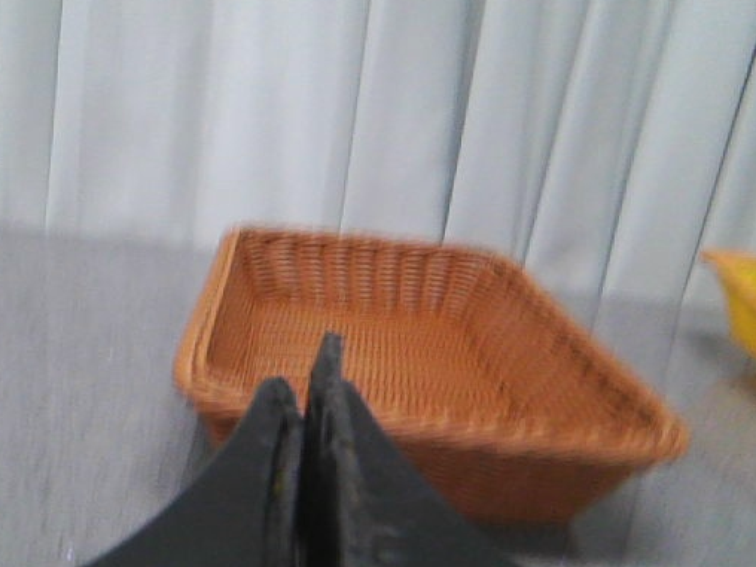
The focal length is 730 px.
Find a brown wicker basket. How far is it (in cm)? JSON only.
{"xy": [456, 384], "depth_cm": 49.7}
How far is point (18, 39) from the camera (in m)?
0.733
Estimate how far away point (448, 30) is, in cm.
74.5
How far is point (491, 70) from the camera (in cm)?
74.7
